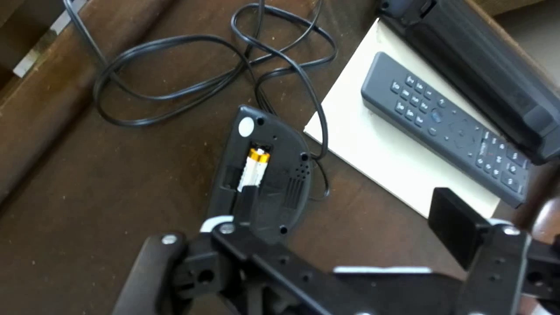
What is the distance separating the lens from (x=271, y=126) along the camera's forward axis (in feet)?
0.72

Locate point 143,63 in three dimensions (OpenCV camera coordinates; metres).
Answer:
(-0.104, -0.071, 0.241)

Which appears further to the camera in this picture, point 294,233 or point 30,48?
point 30,48

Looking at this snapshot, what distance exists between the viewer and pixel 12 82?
397mm

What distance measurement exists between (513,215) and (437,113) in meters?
0.14

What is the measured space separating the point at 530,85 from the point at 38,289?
40.3cm

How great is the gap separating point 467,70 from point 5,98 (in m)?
0.32

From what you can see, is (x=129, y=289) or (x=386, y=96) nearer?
(x=129, y=289)

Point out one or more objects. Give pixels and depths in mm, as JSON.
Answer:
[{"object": "grey remote", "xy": [442, 127], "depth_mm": 248}, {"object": "black alarm clock", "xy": [281, 175], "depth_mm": 223}]

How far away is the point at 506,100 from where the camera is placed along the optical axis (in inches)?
10.09

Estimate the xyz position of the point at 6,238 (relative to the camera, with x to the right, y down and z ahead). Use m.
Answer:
(-0.197, 0.057, 0.229)

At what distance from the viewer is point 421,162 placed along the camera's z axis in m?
0.28

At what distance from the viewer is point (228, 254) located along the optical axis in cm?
10.5

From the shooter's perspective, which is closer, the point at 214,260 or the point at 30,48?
the point at 214,260

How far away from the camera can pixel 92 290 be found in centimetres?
24.1

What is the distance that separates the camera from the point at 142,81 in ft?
0.79

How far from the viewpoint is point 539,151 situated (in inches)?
10.68

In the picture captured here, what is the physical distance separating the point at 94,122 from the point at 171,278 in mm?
191
